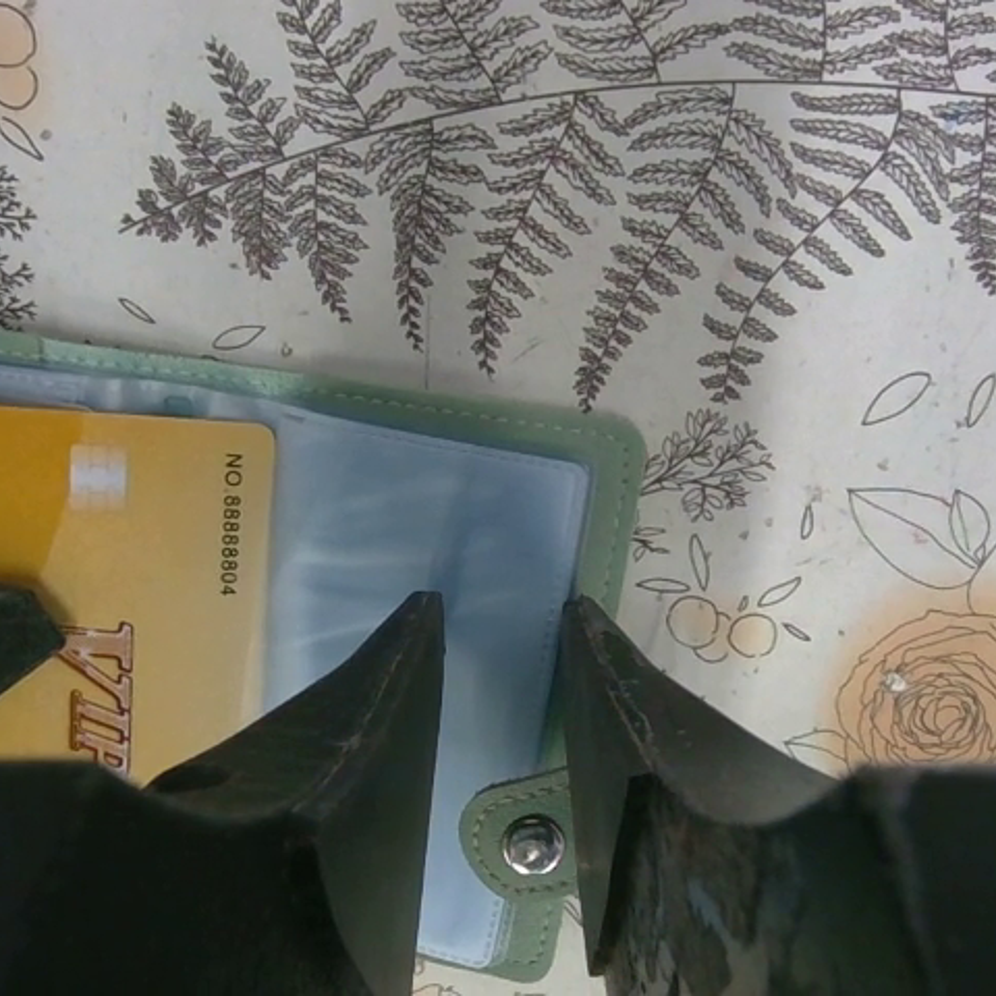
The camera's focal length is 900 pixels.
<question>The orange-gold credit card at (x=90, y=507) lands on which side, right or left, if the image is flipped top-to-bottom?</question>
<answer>left</answer>
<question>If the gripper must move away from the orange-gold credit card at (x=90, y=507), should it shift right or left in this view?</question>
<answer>right</answer>
